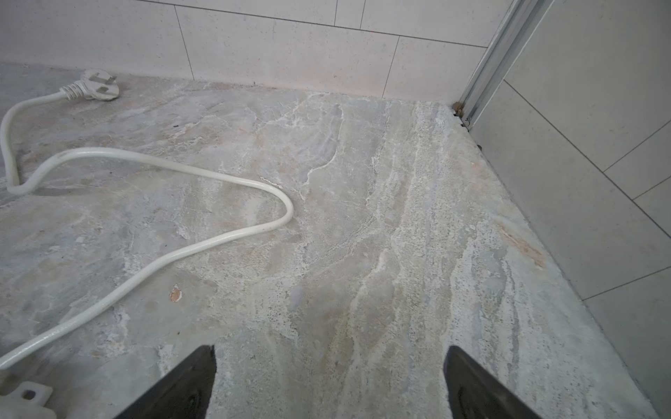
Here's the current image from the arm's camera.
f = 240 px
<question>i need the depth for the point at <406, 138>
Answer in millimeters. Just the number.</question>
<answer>336</answer>
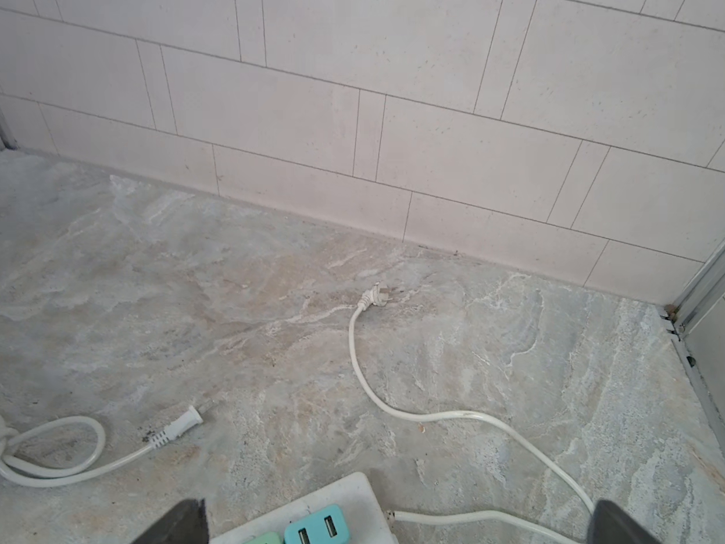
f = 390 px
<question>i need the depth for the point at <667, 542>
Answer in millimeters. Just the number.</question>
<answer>328</answer>
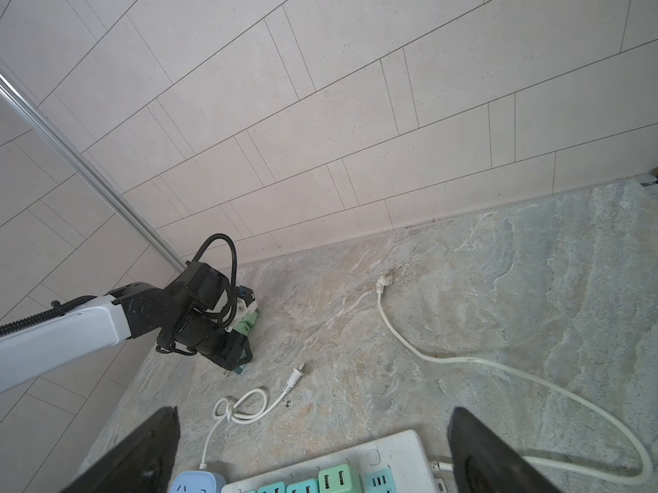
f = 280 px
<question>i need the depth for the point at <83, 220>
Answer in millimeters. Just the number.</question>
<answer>707</answer>
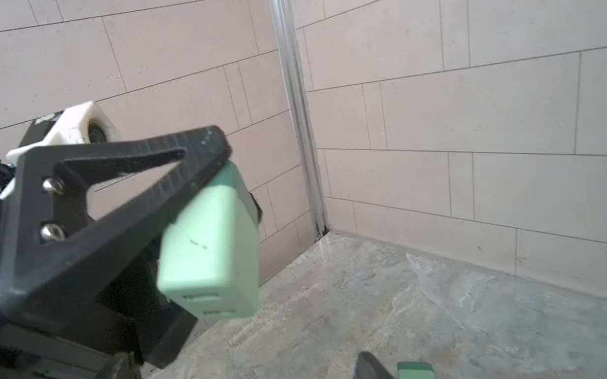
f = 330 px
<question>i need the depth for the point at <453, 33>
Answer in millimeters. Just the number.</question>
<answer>557</answer>
